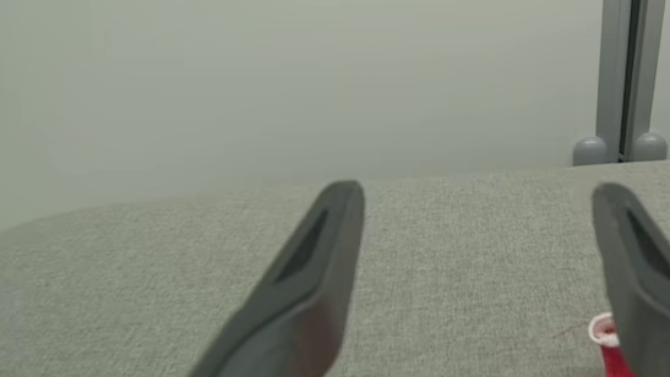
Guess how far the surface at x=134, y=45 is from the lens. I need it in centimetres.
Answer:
The camera is 70.1 centimetres from the surface at x=134, y=45.
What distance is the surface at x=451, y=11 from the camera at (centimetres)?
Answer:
The surface at x=451, y=11 sits about 60.8 centimetres away.
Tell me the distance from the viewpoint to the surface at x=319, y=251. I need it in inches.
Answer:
Somewhere near 3.5 inches.
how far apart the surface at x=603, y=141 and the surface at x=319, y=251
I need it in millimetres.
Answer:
About 649 millimetres.
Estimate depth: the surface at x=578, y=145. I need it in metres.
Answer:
I'd say 0.661 metres.
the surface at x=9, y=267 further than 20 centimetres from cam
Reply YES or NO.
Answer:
YES.
